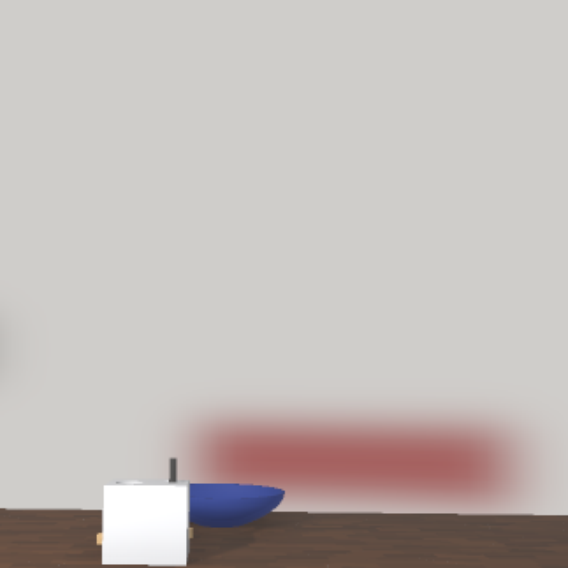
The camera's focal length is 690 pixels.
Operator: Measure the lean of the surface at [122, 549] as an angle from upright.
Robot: About 0°.
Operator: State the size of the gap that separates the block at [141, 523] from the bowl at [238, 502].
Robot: About 91 millimetres.
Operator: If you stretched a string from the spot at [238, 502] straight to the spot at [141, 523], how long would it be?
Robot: About 168 millimetres.
